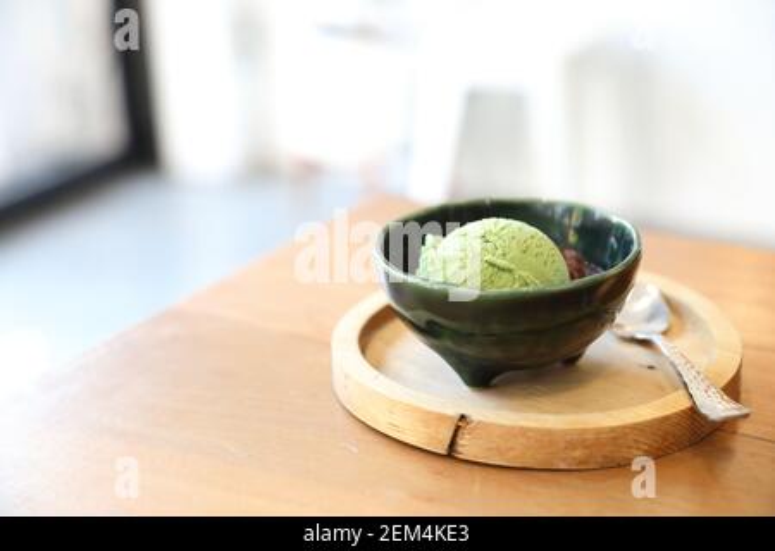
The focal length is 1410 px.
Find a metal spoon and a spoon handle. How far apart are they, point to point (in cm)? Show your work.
Metal spoon: pixel (651, 329), depth ≈ 66.6 cm
Spoon handle: pixel (700, 384), depth ≈ 59.9 cm
Gap across the image ≈ 2.2 cm
Depth gap = 66.6 − 59.9 = 6.7 cm
Distance = √(gap across the image² + depth gap²) = √(2.2² + 6.7²) = 7.1 cm
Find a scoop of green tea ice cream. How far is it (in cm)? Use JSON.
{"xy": [493, 257], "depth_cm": 59.8}
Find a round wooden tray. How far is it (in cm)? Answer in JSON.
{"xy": [539, 398], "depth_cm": 61.0}
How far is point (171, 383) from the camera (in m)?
0.642
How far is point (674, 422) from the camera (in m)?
0.582
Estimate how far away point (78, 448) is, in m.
0.592
